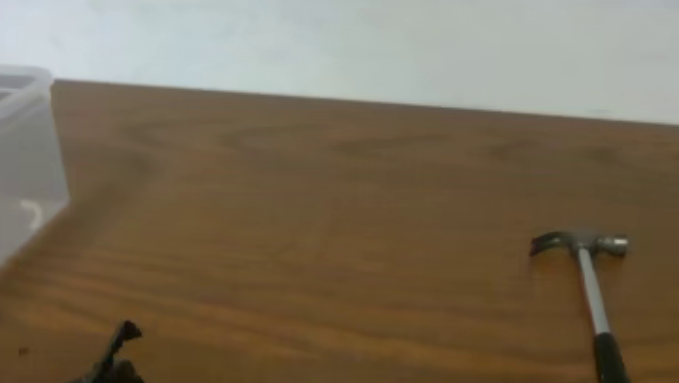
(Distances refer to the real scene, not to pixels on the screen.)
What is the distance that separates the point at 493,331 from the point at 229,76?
422 mm

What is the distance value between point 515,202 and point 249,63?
0.323 meters

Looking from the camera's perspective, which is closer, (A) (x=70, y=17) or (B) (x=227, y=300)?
(B) (x=227, y=300)

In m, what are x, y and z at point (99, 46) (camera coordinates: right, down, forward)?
(-0.244, -0.150, 0.675)

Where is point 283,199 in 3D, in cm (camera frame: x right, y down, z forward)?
(-4.0, 0.6, 47.4)

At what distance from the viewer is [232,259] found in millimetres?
415

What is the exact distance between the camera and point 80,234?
0.448 m

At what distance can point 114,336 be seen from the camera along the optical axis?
13.68 inches

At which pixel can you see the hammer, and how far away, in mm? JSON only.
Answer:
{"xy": [602, 340], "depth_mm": 319}

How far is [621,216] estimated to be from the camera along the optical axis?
0.432 metres

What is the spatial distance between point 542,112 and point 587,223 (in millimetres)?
195

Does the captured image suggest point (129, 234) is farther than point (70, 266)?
Yes

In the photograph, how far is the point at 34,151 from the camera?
0.426 meters

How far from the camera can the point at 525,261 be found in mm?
393

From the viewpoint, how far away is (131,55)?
26.48 inches

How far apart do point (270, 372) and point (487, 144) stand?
301mm

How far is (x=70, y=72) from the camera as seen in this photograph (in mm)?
700

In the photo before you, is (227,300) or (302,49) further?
(302,49)
